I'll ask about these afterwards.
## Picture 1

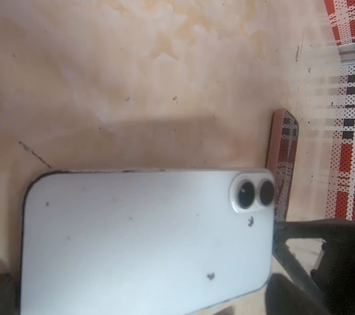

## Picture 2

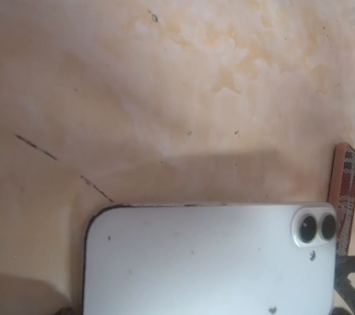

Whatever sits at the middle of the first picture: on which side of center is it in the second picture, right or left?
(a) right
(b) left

a

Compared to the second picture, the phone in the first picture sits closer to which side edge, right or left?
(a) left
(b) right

a

